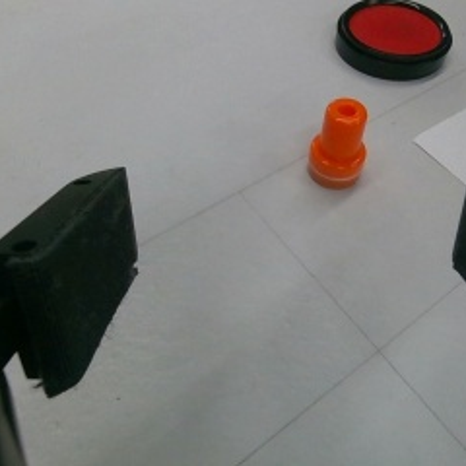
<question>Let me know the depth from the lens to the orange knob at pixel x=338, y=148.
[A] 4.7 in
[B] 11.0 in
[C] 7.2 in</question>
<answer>[C]</answer>
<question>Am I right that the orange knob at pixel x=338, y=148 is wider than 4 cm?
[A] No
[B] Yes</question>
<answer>[A]</answer>
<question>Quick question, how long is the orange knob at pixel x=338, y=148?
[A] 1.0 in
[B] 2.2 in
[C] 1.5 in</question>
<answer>[C]</answer>
